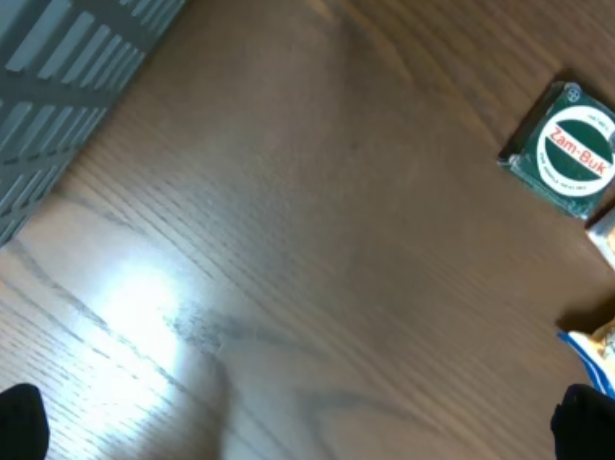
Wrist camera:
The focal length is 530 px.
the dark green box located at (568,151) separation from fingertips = 300 millimeters.
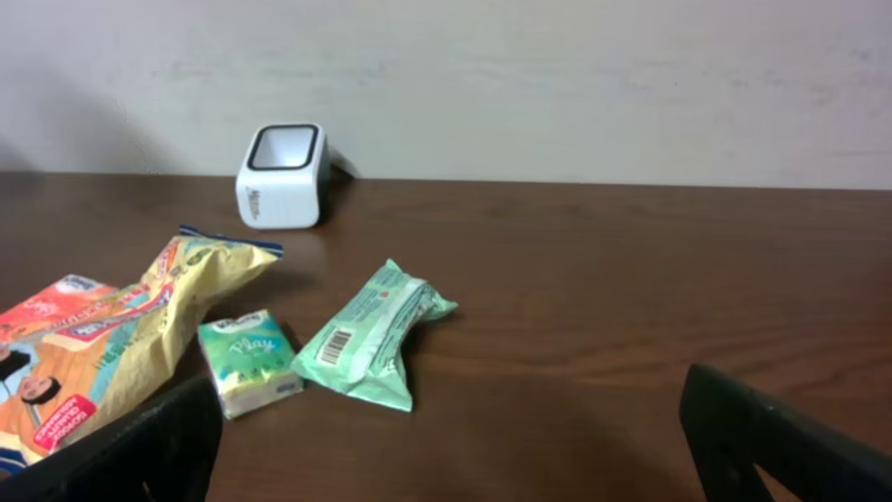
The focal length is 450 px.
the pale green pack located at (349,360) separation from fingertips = 209 millimeters.
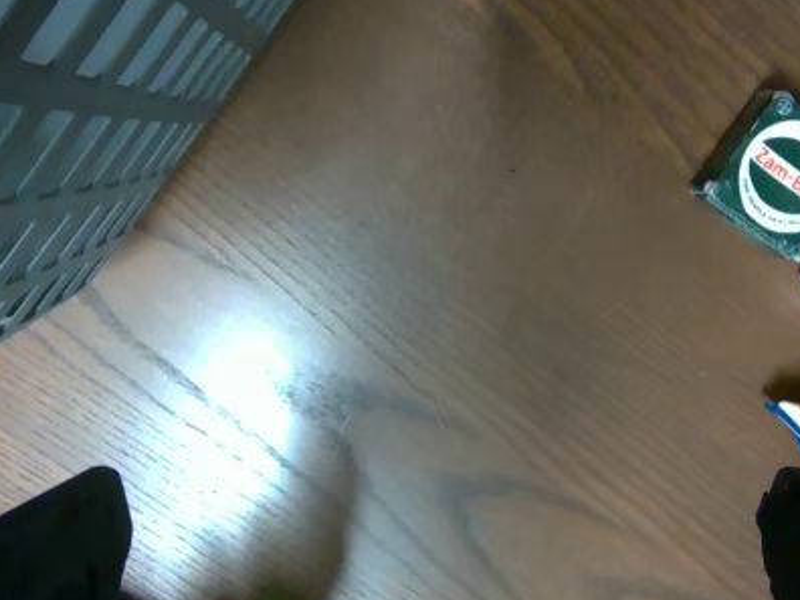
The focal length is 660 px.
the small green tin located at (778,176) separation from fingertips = 298 millimeters.
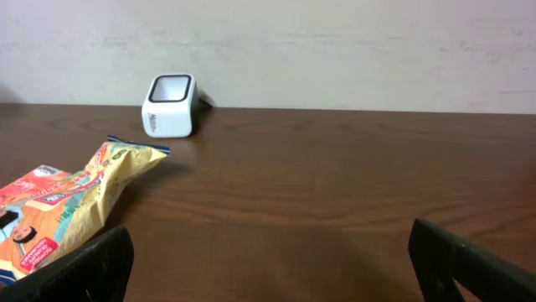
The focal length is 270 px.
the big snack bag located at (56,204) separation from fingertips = 282 millimeters.
